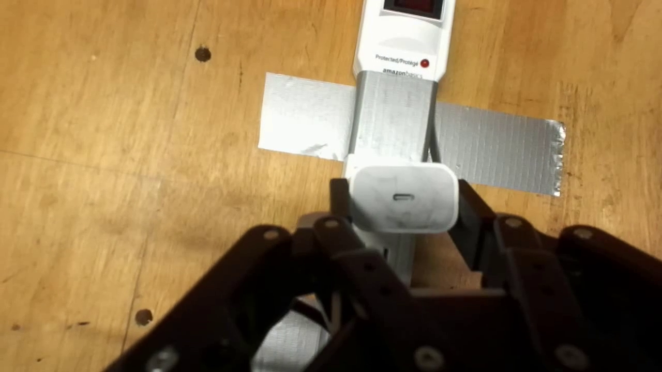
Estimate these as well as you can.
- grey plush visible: False
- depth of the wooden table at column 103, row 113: 0.23 m
